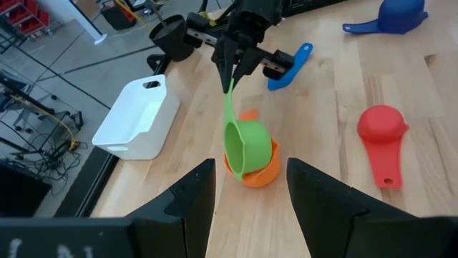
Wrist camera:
Input: Looking at this image, which object is closer to the gripper's fingertips: the green cup located at (246, 146) or the orange cup located at (255, 174)?
Output: the green cup
Input: Which sideways direction, as seen in the image, moves the gripper away from the handle located at (229, 100)?
Output: right
Input: Take the orange cup located at (255, 174) as the reference point: in the frame, is the handle located at (229, 100) up or down from it?
Output: up
